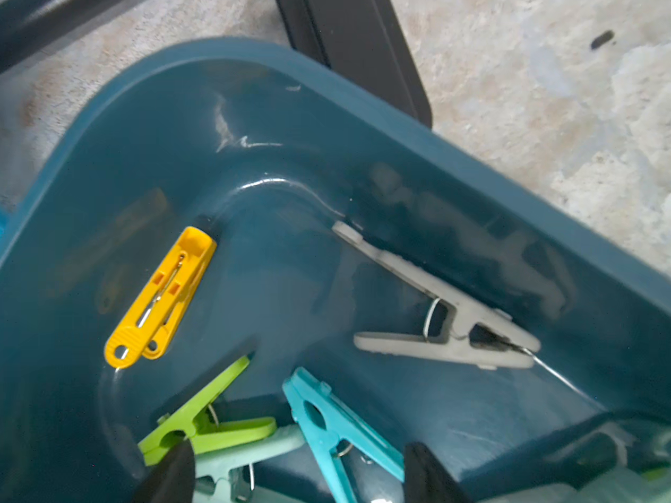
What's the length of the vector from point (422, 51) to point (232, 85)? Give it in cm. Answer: around 9.2cm
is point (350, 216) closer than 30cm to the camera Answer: yes
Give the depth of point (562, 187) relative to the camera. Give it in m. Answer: around 0.142m
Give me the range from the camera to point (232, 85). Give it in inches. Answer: around 3.8in
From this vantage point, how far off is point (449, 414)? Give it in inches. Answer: around 5.3in
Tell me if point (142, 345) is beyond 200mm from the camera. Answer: no
